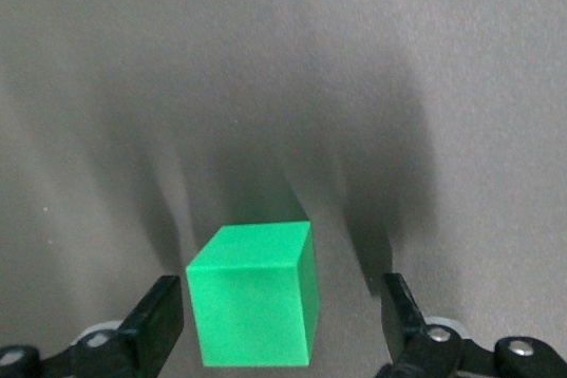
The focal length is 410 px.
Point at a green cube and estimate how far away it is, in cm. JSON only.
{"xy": [252, 296], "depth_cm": 12.2}
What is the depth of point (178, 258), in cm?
16.0
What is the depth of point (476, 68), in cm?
13.7
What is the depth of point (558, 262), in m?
0.144
